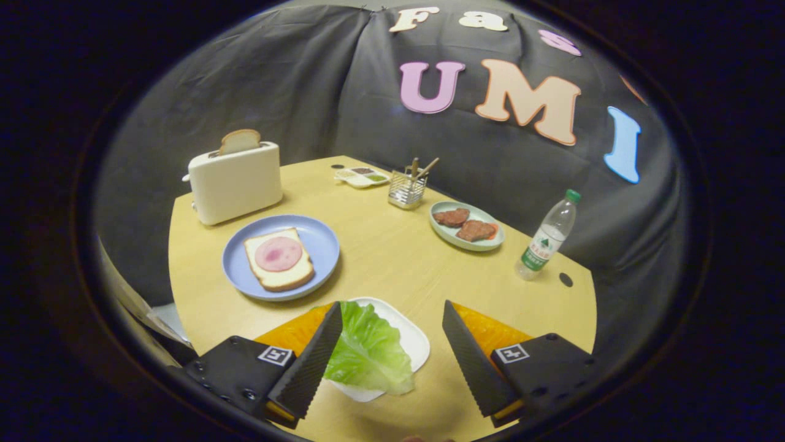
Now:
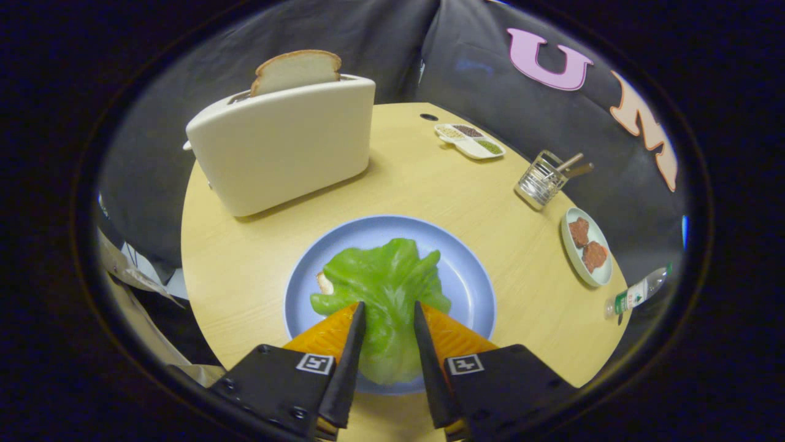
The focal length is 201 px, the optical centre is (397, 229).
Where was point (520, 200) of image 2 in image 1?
[392, 206]
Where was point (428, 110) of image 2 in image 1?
[340, 161]
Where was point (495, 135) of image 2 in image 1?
[388, 168]
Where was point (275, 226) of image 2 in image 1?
[230, 230]
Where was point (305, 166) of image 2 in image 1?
[246, 195]
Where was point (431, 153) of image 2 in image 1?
[329, 189]
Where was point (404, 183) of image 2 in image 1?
[304, 206]
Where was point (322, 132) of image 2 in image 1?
[254, 176]
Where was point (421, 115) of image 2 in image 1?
[331, 166]
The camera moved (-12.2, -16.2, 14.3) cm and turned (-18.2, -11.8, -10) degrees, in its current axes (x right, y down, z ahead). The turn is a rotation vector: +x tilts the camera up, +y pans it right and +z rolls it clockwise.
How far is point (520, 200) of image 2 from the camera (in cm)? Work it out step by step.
In image 1: (392, 206)
Lens distortion: too large to triangulate
Depth by eye ~ 34.3 cm
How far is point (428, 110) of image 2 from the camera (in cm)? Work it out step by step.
In image 1: (340, 161)
Lens distortion: too large to triangulate
Depth by eye ~ 56.2 cm
